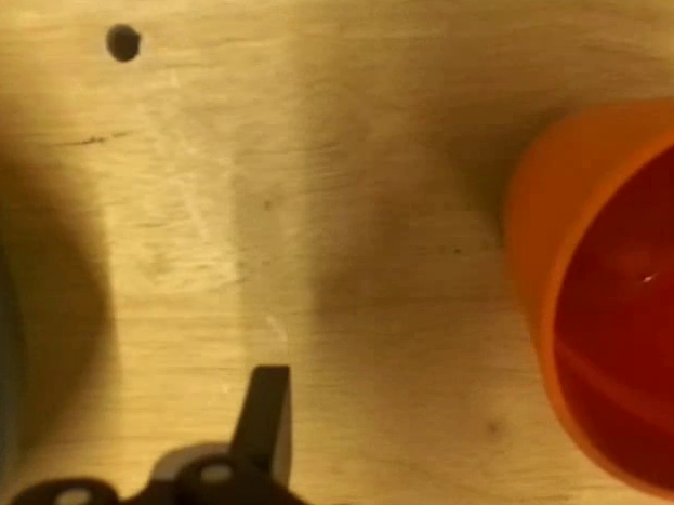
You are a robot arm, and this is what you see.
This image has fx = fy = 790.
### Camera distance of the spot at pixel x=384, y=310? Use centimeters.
23.2 cm or so.

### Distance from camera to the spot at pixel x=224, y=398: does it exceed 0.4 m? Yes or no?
no

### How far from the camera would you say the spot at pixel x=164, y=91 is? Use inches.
I'd estimate 8.8 in.

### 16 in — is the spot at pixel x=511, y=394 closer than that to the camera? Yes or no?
yes

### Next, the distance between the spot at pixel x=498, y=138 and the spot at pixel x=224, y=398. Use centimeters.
That's roughly 11.1 cm.

